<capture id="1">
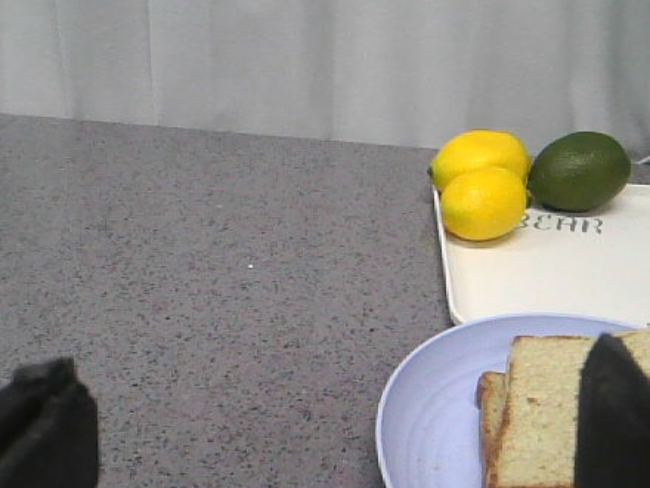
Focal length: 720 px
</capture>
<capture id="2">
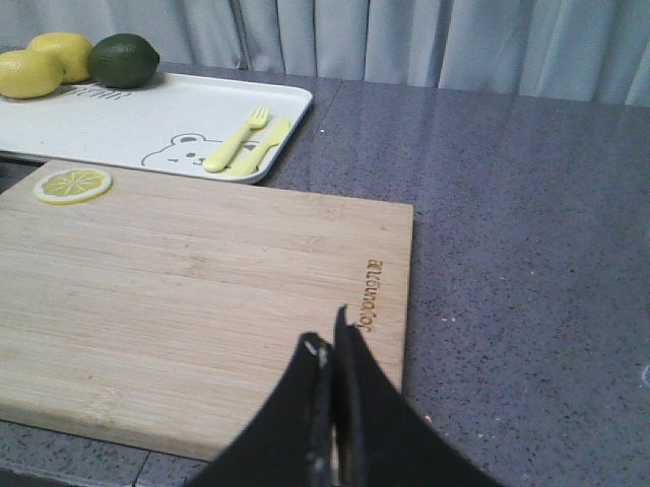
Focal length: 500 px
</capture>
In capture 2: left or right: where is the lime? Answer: left
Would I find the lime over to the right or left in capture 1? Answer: right
